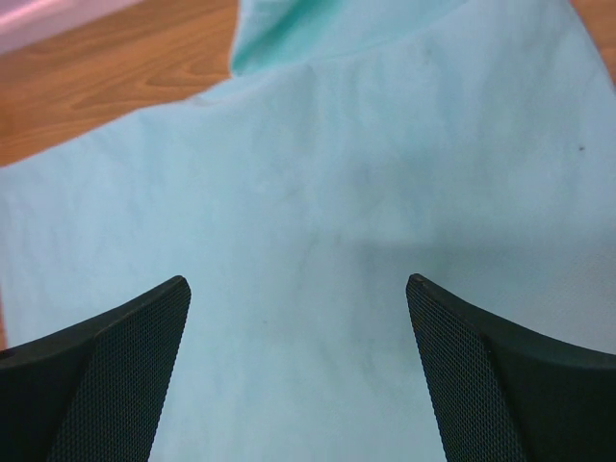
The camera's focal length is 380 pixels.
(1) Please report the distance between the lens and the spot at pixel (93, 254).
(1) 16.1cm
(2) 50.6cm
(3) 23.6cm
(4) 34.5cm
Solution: (4) 34.5cm
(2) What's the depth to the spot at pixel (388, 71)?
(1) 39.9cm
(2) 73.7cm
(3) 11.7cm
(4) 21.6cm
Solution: (4) 21.6cm
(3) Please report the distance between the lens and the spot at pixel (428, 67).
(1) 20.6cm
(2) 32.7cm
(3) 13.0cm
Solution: (1) 20.6cm
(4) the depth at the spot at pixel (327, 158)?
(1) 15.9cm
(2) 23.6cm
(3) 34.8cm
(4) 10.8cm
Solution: (2) 23.6cm
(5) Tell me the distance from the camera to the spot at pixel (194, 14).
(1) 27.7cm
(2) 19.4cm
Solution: (1) 27.7cm
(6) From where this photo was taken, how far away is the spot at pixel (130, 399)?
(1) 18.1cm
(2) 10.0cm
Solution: (2) 10.0cm
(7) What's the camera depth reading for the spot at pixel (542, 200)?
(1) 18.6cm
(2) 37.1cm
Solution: (1) 18.6cm
